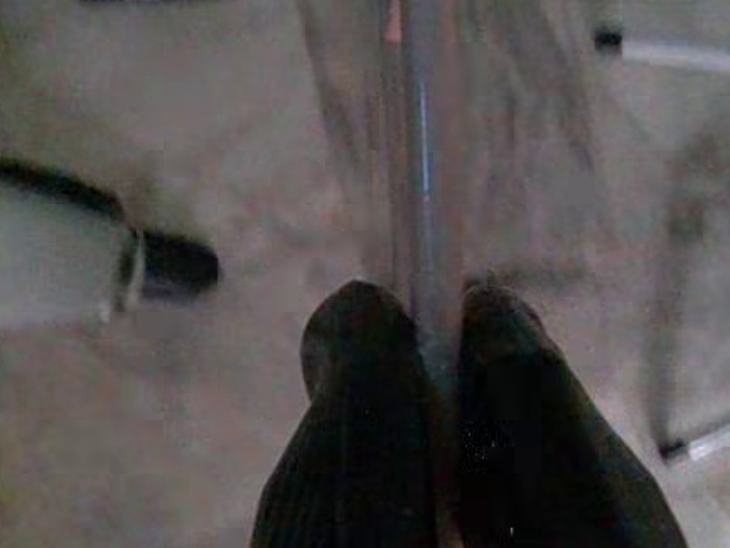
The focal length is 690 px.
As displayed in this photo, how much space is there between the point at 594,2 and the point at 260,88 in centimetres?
40.5

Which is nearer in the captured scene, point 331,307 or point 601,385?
point 331,307

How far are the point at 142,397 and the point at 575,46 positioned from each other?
63.4 cm

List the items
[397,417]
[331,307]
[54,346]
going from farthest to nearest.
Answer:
1. [54,346]
2. [331,307]
3. [397,417]

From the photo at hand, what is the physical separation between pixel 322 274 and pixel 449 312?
0.686 m

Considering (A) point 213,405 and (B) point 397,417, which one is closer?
(B) point 397,417

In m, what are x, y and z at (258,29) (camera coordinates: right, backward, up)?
(-0.117, -0.761, 0.270)

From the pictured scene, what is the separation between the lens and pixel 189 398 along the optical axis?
75.1 centimetres

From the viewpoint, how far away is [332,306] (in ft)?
0.302

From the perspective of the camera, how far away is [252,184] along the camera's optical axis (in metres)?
0.758

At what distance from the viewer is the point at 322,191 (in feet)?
2.512

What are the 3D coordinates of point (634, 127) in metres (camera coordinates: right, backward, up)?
(0.319, -0.803, 0.173)

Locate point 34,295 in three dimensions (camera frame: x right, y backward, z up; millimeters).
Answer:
(-158, -329, -11)

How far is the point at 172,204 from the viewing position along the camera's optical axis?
2.462ft

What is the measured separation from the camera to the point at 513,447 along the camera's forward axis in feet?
0.217

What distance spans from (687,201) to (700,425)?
0.268 meters

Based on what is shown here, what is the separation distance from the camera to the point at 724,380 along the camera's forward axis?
2.654 ft

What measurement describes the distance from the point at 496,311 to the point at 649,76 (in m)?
0.826

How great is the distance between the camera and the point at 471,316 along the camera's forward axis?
85mm

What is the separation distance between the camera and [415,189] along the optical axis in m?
0.086

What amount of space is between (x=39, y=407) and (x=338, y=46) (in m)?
0.510

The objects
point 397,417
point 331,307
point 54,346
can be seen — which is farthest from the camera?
point 54,346

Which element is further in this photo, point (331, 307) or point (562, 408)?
point (331, 307)
